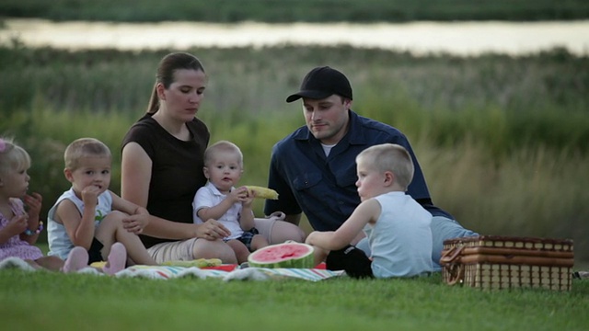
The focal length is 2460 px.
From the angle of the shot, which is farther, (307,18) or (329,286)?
(307,18)

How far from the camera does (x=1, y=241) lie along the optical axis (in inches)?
719

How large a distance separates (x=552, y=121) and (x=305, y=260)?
1066 inches

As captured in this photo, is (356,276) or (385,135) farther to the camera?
(385,135)

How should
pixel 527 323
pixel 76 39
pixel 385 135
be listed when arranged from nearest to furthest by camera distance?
pixel 527 323 → pixel 385 135 → pixel 76 39

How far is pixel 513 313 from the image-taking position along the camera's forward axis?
15141 millimetres

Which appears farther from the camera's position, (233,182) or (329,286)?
(233,182)

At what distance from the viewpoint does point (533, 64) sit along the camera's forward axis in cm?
4822

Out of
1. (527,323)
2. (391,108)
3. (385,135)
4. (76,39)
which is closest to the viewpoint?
(527,323)

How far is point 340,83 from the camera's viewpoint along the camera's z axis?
834 inches

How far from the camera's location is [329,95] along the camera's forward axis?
2102 cm

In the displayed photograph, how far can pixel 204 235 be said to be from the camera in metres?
19.6

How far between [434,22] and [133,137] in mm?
32278

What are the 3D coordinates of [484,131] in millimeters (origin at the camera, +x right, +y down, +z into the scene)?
(3372, -596, 43687)

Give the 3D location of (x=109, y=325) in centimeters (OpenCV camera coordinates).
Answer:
(-90, 78, 1198)

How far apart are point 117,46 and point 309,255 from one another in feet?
107

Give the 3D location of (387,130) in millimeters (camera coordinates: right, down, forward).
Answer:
(828, -314, 21812)

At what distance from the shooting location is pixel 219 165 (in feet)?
66.8

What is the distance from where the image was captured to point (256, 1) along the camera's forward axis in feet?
176

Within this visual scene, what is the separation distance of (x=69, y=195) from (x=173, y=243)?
1.63 metres

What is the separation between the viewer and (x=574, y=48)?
4859 centimetres

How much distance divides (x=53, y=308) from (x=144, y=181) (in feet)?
22.0

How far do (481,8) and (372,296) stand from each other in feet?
118
